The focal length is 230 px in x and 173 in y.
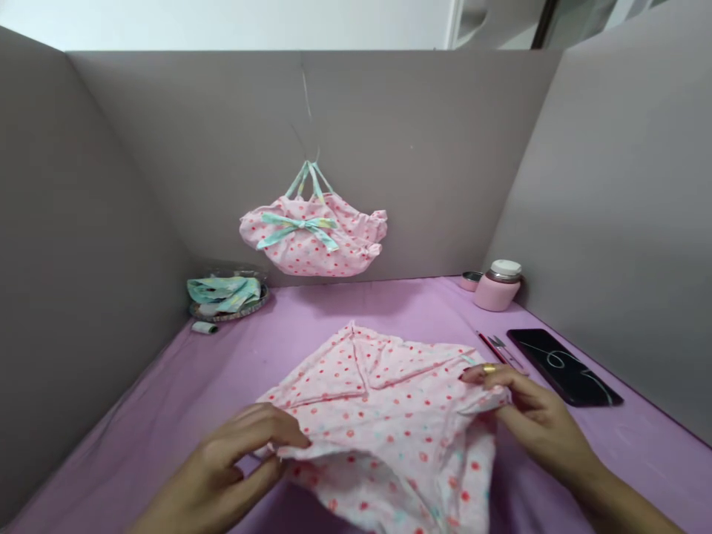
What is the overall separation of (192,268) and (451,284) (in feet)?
2.25

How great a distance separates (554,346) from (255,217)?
25.72 inches

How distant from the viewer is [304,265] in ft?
1.48

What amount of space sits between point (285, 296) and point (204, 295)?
0.18m

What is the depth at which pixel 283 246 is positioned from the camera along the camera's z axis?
454 millimetres

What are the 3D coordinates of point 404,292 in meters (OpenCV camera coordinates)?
(0.133, 0.091, 0.627)

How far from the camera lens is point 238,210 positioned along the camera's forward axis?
1.912 feet

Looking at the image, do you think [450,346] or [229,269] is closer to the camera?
[450,346]

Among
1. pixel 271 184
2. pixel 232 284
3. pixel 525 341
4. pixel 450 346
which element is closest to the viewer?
pixel 450 346

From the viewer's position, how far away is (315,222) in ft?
1.32

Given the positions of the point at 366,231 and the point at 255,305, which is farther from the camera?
the point at 255,305

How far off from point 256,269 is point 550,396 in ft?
2.02

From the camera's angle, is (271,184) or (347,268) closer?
(347,268)

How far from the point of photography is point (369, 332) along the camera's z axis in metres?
0.45

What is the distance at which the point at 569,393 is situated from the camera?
0.35 meters

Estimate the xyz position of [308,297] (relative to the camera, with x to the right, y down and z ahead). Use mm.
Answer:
(-128, 108, 620)

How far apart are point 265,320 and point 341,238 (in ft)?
1.02

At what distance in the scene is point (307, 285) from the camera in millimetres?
686

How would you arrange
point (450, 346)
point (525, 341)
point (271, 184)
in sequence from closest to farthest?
point (450, 346) < point (525, 341) < point (271, 184)

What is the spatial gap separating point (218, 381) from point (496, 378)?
1.340 feet

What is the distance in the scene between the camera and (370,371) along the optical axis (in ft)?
1.25

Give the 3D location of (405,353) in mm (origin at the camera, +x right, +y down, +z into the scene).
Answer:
(87, 205, 408)

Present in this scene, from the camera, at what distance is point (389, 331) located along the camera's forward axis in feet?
1.62
